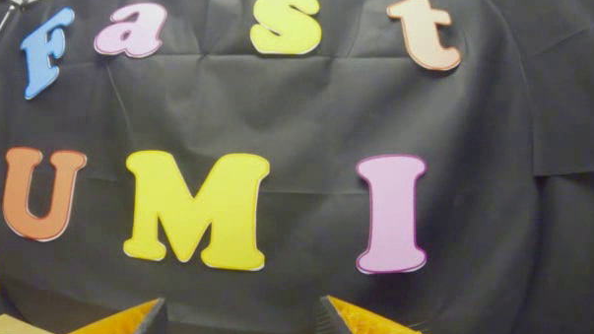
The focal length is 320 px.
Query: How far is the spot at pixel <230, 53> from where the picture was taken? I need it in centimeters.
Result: approximately 77.0 cm
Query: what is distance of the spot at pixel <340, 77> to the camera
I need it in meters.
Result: approximately 0.752 m
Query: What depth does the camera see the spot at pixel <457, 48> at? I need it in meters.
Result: approximately 0.736 m
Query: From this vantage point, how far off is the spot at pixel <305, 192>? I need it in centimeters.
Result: approximately 70.4 cm
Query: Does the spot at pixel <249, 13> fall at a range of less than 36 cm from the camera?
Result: no
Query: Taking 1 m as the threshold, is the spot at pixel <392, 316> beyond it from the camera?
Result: no
